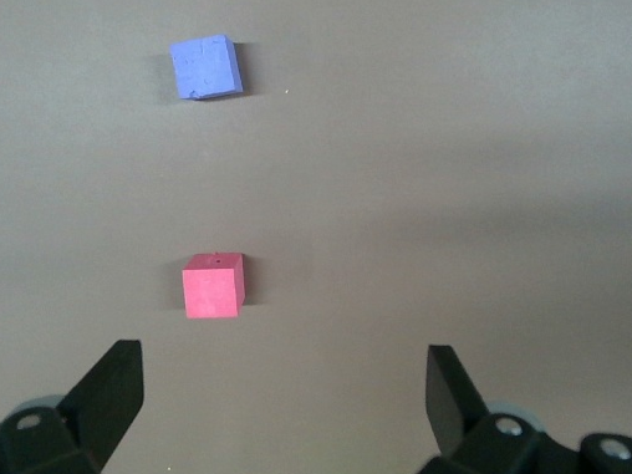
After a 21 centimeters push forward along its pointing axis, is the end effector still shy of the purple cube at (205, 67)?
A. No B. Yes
B. Yes
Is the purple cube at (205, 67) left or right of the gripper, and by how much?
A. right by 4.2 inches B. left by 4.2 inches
B. left by 4.2 inches
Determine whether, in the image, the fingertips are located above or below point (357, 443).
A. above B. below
A. above
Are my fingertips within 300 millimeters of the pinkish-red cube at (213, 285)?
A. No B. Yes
A. No
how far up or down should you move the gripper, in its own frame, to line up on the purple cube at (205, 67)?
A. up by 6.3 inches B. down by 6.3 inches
A. up by 6.3 inches
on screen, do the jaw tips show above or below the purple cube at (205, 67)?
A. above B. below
B. below
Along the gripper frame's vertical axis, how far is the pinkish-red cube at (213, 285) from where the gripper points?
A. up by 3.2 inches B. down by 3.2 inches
B. down by 3.2 inches
